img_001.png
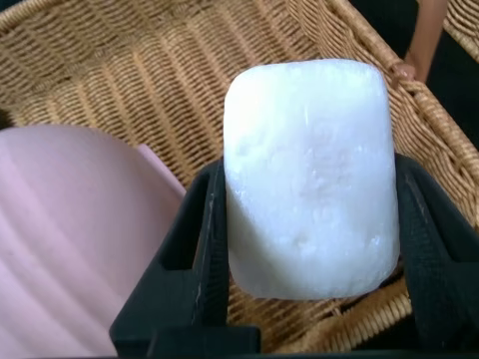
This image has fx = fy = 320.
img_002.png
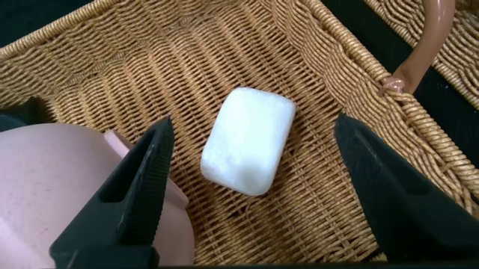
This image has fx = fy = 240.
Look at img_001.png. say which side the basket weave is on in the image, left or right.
left
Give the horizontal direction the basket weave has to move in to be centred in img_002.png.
right
